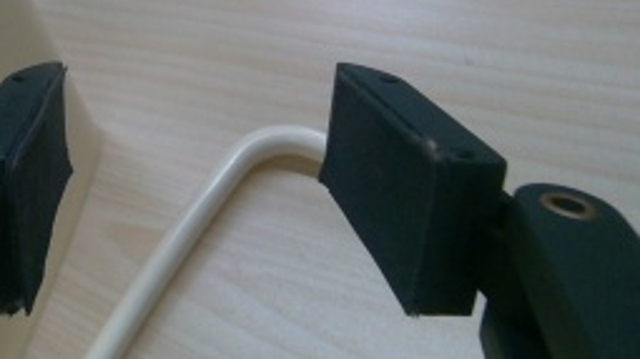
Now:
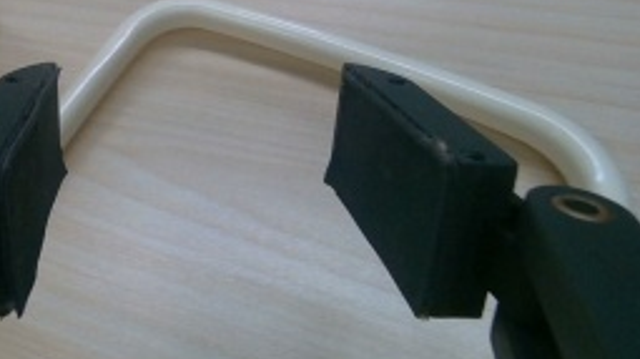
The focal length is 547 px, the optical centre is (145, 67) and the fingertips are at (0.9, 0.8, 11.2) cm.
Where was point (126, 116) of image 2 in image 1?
[232, 240]
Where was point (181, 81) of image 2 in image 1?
[287, 209]
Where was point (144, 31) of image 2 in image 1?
[253, 154]
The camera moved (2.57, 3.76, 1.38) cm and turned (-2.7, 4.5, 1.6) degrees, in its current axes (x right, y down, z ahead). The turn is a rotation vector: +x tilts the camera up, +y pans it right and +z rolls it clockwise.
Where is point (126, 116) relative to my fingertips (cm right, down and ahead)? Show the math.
In image 1: (232, 240)
Lens distortion: small
With the camera's turn undone = (232, 240) rotated by (2.7, -4.5, -1.6) degrees = (192, 209)
Disparity in y = 209 - 116 = 93 px
Pixels from centre = 209 - 67 = 142 px
Depth = (focal length * move down - pixels from centre * move ahead) / disparity = (547 * 3.76 - 142 * 1.38) / 93 = (2056.72 - 195.96) / 93 = 1860.76 / 93 = 20.0 cm
Right of the camera = (x - centre x) * depth / focal length = (126 - 145) * 20.0 / 547 = -0.7 cm
Down from the camera = (y - centre y) * depth / focal length = (116 - 67) * 20.0 / 547 = 1.8 cm
Offset = (right, down, depth) - fingertips = (-0.7, 1.8, 20.0) - (0.9, 0.8, 11.2) = (-1.6, 1.0, 8.8) cm
Would closing now pinch that exact spot? no
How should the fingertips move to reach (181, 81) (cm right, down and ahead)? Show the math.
In image 1: (287, 209)
Lens distortion: small
With the camera's turn undone = (287, 209) rotated by (2.7, -4.5, -1.6) degrees = (244, 176)
Disparity in y = 176 - 81 = 95 px
Pixels from centre = 176 - 67 = 109 px
Depth = (focal length * move down - pixels from centre * move ahead) / disparity = (547 * 3.76 - 109 * 1.38) / 95 = (2056.72 - 150.42) / 95 = 1906.3 / 95 = 20.1 cm
Right of the camera = (x - centre x) * depth / focal length = (181 - 145) * 20.1 / 547 = 1.3 cm
Down from the camera = (y - centre y) * depth / focal length = (81 - 67) * 20.1 / 547 = 0.5 cm
Offset = (right, down, depth) - fingertips = (1.3, 0.5, 20.1) - (0.9, 0.8, 11.2) = (0.4, -0.3, 8.9) cm
Would closing now pinch that exact spot? no
